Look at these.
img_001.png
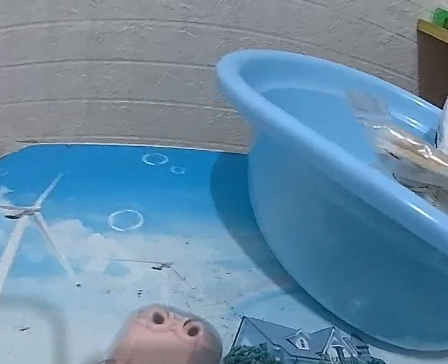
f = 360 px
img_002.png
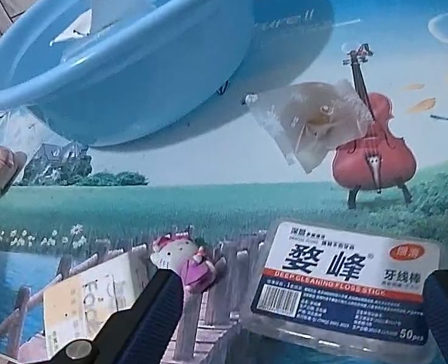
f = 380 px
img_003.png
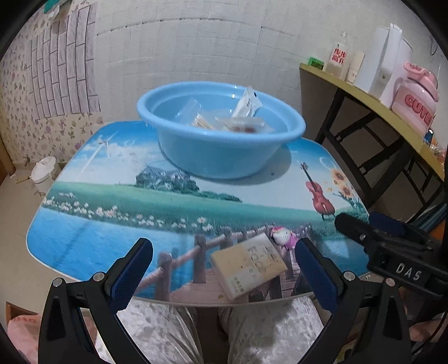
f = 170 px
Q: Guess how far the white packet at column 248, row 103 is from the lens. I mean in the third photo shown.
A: 280mm
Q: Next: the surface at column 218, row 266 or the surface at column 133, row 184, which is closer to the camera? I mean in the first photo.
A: the surface at column 218, row 266
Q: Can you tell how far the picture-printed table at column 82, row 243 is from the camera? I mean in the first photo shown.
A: 188mm
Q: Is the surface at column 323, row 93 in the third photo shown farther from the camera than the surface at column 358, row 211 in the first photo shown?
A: yes
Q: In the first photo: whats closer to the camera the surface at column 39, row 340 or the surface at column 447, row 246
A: the surface at column 447, row 246
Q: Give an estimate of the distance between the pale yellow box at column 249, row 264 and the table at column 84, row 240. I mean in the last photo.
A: 190mm
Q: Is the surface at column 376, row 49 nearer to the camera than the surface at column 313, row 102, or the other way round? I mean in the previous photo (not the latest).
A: the surface at column 313, row 102
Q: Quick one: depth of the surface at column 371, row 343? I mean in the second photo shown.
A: 119mm
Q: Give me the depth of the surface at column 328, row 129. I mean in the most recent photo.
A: 609mm
